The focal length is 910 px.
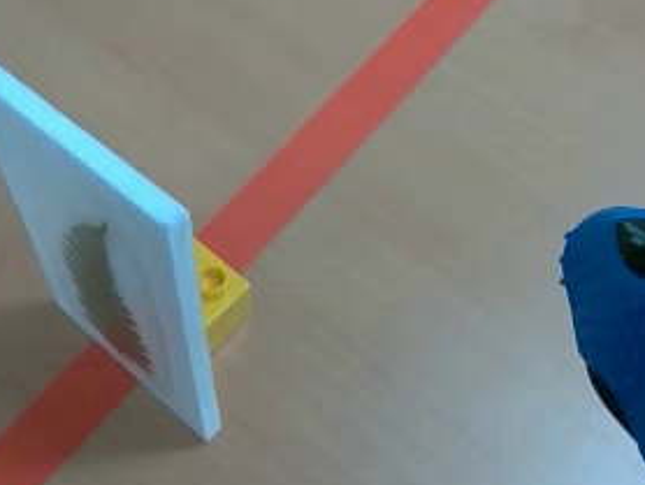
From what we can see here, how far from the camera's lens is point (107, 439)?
0.859 ft

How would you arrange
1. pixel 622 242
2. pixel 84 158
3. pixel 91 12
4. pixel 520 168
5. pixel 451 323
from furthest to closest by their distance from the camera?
pixel 91 12, pixel 520 168, pixel 451 323, pixel 84 158, pixel 622 242

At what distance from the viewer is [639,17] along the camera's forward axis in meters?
0.343

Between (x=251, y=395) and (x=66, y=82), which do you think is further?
(x=66, y=82)

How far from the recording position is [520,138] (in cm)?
31.6

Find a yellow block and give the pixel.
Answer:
[214, 293]

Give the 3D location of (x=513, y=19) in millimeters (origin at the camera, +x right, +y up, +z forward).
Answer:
(72, 84, 342)

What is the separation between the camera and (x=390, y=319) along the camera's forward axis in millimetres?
282

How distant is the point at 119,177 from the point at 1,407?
126 mm

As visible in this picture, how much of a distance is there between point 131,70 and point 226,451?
0.477ft

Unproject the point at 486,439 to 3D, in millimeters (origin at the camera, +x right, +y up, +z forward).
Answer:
(47, -57, 264)

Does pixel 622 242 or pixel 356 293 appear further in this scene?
pixel 356 293

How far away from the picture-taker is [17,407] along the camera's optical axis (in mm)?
265

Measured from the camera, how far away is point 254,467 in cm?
25.9

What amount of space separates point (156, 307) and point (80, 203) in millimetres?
30

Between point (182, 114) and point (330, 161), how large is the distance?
0.182ft

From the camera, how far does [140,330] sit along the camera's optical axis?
22.6 centimetres

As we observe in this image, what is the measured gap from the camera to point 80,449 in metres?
0.260
